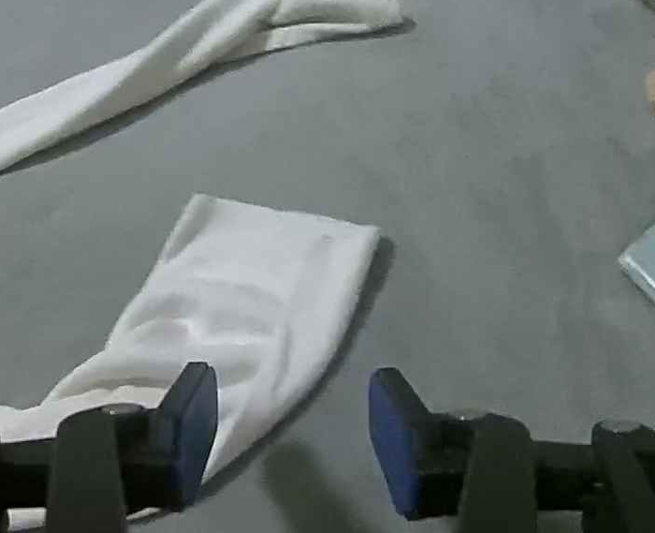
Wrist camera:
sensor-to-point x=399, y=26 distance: 10.9 inches
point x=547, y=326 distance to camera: 7.0 inches
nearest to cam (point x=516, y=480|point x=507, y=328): point x=516, y=480
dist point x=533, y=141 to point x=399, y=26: 3.7 inches
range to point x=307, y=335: 8.0 inches
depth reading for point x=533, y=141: 8.5 inches
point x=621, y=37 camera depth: 9.0 inches
